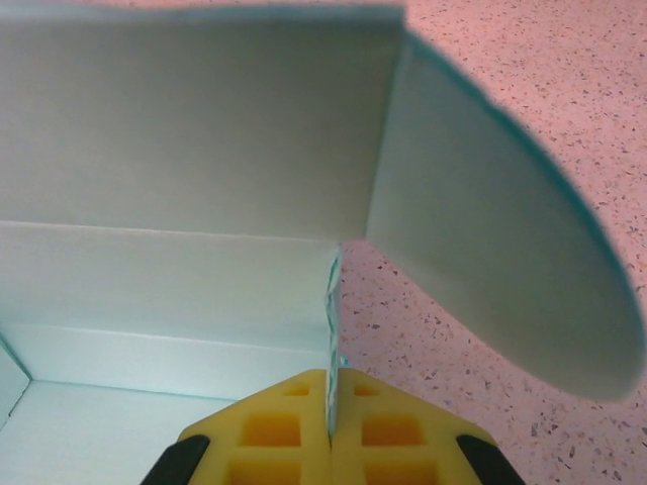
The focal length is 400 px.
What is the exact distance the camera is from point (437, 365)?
18.4 cm

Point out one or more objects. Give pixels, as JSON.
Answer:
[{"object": "tall back panel", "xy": [192, 111]}, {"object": "side wall", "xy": [331, 303]}]

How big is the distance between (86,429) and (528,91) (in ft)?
1.053

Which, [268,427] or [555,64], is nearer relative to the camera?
[268,427]

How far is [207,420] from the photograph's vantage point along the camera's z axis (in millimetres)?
69

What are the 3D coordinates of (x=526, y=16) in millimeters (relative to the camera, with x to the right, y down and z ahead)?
(161, -184, 313)

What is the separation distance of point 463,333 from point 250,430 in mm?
146

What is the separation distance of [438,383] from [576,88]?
231 mm

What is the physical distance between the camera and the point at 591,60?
0.938 ft

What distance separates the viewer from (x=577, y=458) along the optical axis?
0.540ft

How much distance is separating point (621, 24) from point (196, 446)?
1.325 ft

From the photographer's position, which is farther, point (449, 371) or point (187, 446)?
point (449, 371)

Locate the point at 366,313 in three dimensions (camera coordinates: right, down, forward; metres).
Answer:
(0.021, 0.033, 0.197)

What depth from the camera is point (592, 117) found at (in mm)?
259

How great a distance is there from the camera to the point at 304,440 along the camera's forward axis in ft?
0.208

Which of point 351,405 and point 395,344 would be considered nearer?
point 351,405

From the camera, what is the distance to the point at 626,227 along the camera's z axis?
0.218 m

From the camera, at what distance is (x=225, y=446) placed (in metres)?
0.061
